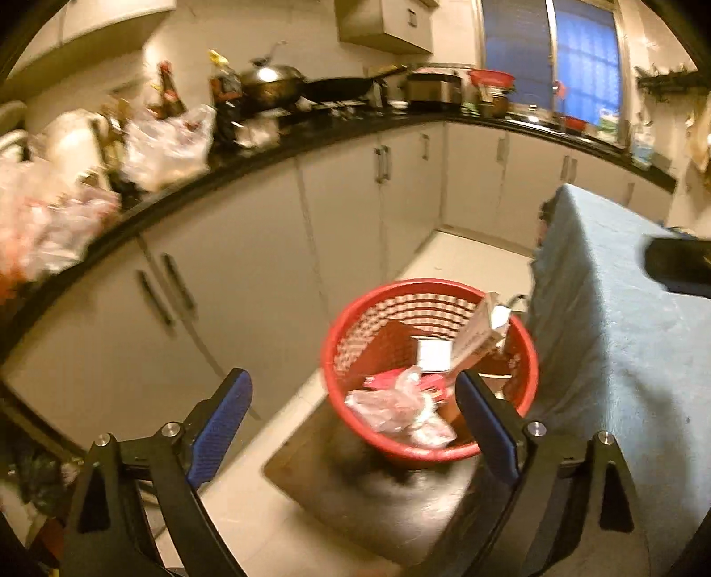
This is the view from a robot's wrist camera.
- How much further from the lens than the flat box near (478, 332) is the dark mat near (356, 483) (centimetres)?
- 4.0 centimeters
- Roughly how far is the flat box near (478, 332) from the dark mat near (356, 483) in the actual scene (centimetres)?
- 24.3 centimeters
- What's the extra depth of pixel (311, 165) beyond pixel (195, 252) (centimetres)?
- 17.7 centimeters
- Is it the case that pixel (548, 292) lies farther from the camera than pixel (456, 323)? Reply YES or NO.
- YES
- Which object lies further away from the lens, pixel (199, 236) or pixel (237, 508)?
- pixel (237, 508)
